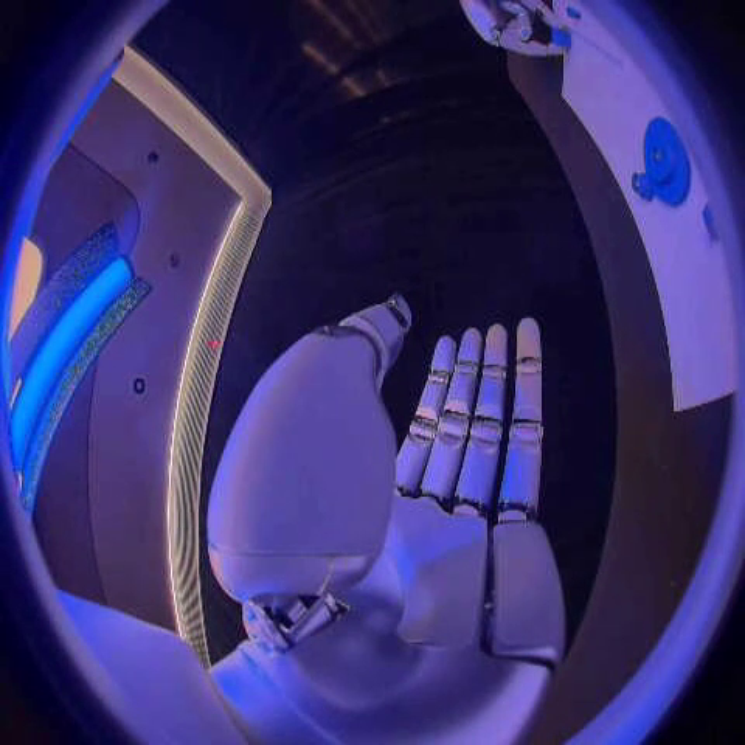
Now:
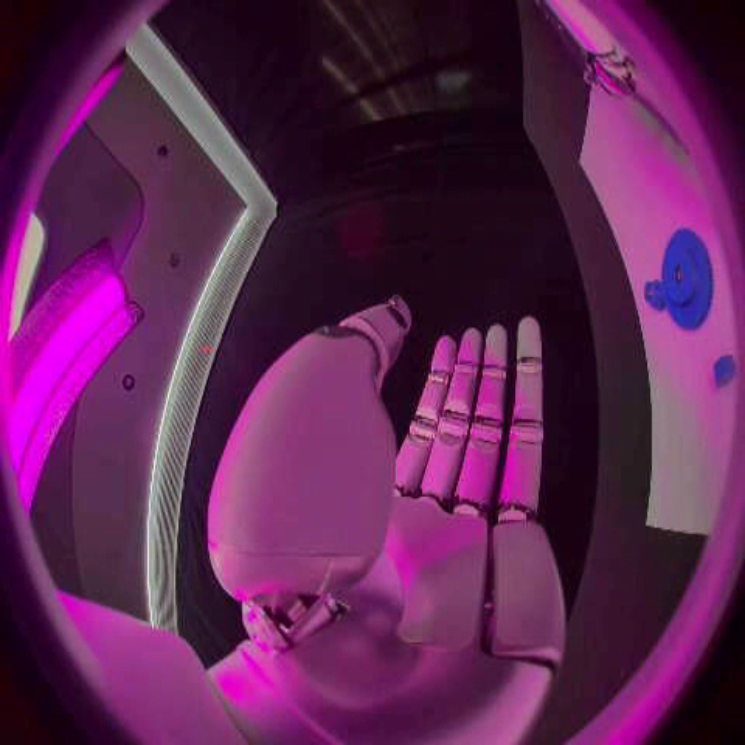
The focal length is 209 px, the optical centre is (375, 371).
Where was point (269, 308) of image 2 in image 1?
[272, 292]
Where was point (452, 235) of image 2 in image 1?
[448, 195]
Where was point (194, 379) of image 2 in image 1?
[204, 375]
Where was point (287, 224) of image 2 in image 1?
[284, 211]
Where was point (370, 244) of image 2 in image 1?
[367, 215]
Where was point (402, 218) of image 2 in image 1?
[397, 186]
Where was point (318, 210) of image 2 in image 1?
[313, 192]
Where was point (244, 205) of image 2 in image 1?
[239, 198]
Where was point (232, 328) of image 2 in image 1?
[237, 319]
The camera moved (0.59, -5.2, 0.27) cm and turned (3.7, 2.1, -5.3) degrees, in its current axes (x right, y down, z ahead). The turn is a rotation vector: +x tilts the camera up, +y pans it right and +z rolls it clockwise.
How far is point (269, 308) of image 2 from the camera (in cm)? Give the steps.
Match in image 1: (272, 292)
Lens distortion: too large to triangulate
Estimated depth ≈ 99.5 cm
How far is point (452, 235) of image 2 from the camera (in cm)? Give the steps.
Match in image 1: (448, 195)
Lens distortion: too large to triangulate
Estimated depth ≈ 73.6 cm
